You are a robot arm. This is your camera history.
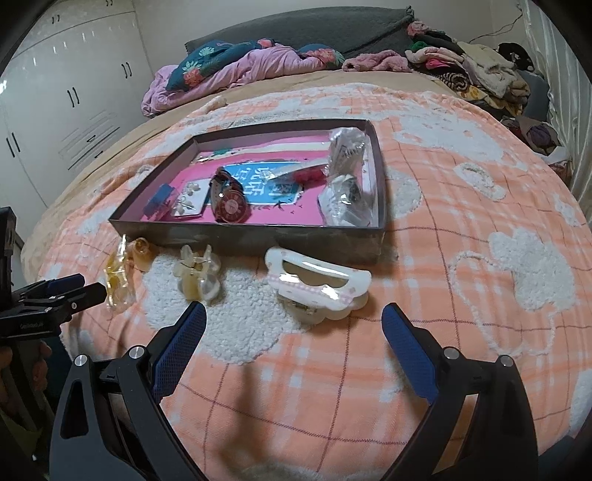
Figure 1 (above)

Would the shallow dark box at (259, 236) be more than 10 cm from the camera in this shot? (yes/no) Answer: yes
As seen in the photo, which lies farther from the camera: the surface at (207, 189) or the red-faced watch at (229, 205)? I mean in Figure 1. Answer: the surface at (207, 189)
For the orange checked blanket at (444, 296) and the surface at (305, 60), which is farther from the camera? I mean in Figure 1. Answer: the surface at (305, 60)
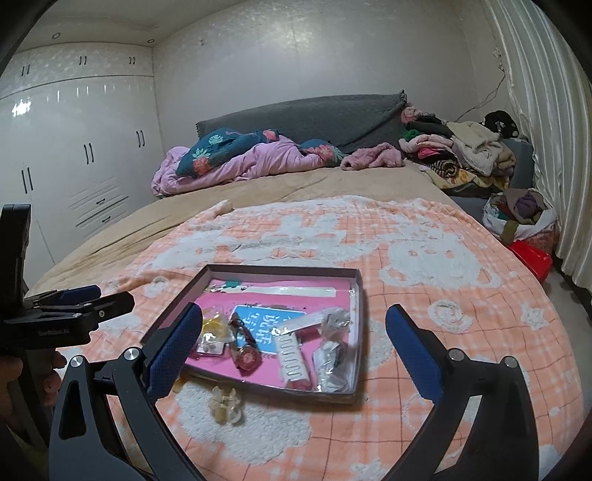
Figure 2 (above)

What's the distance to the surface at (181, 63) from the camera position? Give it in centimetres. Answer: 193.1 cm
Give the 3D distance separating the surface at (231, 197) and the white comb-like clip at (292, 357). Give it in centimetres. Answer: 103.6 cm
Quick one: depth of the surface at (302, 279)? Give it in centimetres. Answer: 40.8 cm
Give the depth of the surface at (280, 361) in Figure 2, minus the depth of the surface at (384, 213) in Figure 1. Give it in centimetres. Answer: 8.7 cm
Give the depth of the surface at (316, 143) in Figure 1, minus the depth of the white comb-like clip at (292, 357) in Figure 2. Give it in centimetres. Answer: 7.9 cm
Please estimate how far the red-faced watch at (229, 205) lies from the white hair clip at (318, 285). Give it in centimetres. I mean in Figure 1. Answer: 11.7 cm
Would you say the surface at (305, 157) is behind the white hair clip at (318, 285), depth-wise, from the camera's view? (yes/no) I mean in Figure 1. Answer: yes
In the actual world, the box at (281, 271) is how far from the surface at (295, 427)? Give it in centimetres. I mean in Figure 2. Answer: 27.3 cm
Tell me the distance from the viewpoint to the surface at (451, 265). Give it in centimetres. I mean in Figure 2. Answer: 38.1 cm
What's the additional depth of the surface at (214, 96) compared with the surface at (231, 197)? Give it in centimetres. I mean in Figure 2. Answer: 94.0 cm
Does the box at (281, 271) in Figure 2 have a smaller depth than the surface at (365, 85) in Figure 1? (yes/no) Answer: yes
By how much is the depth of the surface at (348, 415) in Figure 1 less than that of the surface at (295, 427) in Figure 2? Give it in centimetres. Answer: 8.7 cm
